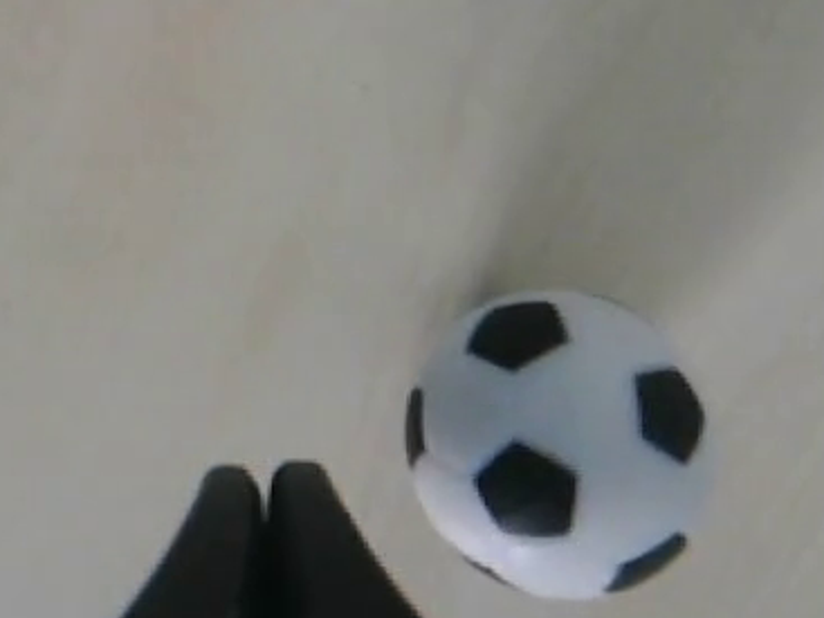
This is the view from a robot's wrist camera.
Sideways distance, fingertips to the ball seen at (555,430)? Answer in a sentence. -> The side-to-side move that centers the gripper on the ball seen at (555,430) is 2.9 centimetres to the right.
